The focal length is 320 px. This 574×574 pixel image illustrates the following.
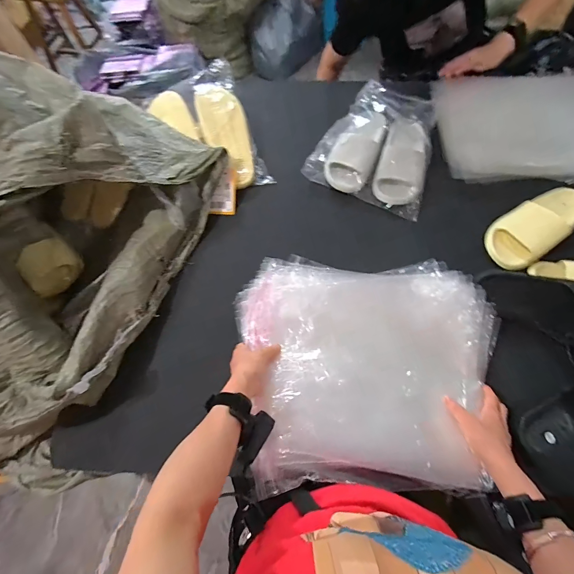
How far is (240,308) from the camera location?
595 mm

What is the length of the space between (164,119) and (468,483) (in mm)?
961

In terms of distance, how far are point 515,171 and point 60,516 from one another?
1.821 m

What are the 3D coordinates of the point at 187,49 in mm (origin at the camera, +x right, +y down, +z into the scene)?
(-606, -1446, 1936)

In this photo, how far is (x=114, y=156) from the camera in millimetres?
603

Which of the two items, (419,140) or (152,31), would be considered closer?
(419,140)

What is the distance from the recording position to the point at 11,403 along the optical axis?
1.652 ft

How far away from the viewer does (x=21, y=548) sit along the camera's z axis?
109.7cm

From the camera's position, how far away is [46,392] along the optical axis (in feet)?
1.601

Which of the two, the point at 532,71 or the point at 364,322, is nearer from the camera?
the point at 364,322

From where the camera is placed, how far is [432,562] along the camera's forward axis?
0.206 meters

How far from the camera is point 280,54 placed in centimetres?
208.2

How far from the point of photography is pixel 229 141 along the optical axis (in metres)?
0.755

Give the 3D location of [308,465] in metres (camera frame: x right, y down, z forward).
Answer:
(0.032, 0.260, 0.464)

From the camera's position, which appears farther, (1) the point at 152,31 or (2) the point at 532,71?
(1) the point at 152,31

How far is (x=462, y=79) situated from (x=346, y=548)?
107.8 cm

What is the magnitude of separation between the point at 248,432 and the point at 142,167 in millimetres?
556

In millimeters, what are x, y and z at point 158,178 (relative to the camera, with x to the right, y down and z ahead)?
(-267, -225, 661)

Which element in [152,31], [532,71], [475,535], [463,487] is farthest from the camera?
[152,31]

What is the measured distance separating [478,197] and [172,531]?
89.0 centimetres

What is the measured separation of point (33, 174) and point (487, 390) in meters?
0.820

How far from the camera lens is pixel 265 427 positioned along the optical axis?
1.517ft

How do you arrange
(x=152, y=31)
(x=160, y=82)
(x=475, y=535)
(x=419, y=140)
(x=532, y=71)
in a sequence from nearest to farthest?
(x=475, y=535) < (x=419, y=140) < (x=532, y=71) < (x=160, y=82) < (x=152, y=31)
